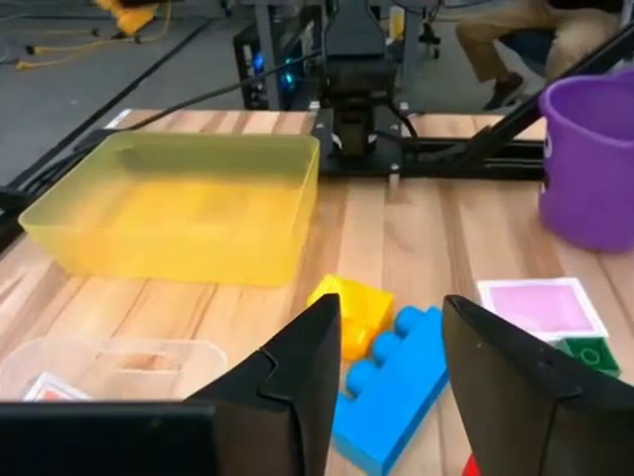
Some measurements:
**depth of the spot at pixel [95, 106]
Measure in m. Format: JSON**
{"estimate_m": 3.034}

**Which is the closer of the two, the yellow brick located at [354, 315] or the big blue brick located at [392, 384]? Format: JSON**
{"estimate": "big blue brick"}

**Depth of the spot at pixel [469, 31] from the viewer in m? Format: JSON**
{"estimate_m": 2.222}

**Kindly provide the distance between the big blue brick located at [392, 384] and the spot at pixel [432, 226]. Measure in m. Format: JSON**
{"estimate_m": 0.222}

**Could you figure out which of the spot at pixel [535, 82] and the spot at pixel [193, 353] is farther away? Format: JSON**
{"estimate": "spot at pixel [535, 82]"}

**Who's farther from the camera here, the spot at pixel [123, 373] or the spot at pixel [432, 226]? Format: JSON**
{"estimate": "spot at pixel [432, 226]"}

